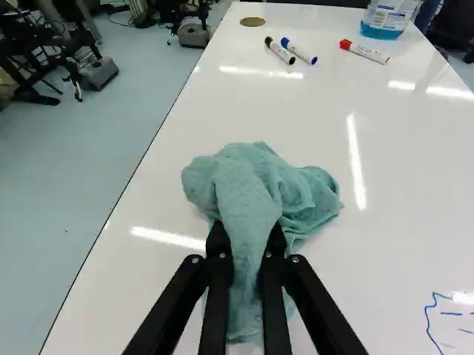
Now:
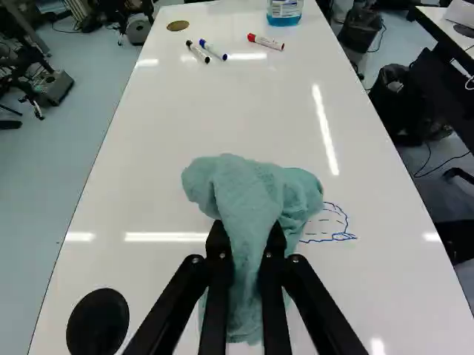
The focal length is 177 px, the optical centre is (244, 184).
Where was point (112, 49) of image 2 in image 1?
[161, 47]
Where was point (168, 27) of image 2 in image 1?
[241, 22]
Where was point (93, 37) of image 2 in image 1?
[145, 33]
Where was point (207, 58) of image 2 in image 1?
[293, 58]
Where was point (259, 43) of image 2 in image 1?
[355, 52]
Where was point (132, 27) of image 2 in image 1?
[184, 29]
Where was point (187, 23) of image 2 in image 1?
[263, 21]
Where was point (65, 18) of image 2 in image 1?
[122, 11]
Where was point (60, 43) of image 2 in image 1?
[112, 33]
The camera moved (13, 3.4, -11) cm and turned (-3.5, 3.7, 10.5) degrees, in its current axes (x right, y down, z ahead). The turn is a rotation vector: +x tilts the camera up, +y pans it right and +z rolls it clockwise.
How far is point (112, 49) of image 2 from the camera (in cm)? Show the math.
Match in image 1: (161, 47)
Lens distortion: small
Corrected for the turn = (161, 47) rotated by (3.5, -3.7, -10.5) degrees = (115, 43)
Disparity in y = 43 - 49 = -6 px, too small to triangulate
Estimated depth ≈ 205.7 cm
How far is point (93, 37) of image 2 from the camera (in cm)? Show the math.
Match in image 1: (145, 33)
Lens distortion: too large to triangulate
Estimated depth ≈ 225.3 cm
